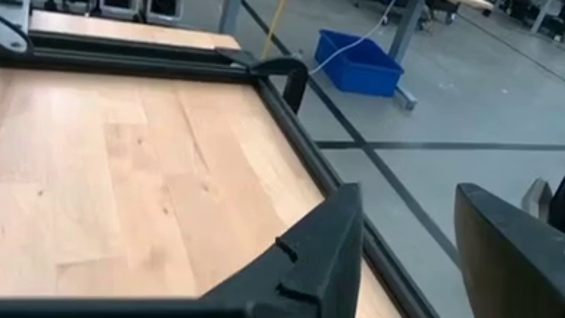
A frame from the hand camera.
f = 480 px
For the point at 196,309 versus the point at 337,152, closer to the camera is the point at 196,309.
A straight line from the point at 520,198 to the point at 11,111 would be 2.37 metres long.
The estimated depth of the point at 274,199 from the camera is 0.51 metres.
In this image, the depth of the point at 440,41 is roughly 4.54 metres.
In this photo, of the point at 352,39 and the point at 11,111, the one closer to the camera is the point at 11,111.
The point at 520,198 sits 2.34 metres from the camera.
